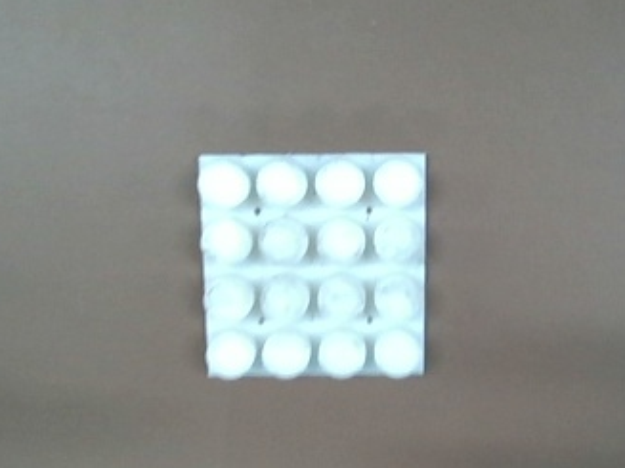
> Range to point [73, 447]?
approx. 17.7 inches
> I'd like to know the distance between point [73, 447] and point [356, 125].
approx. 10.2 inches
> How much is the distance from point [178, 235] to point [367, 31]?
approx. 6.2 inches
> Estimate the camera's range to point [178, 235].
approx. 17.2 inches
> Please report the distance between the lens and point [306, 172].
approx. 16.7 inches
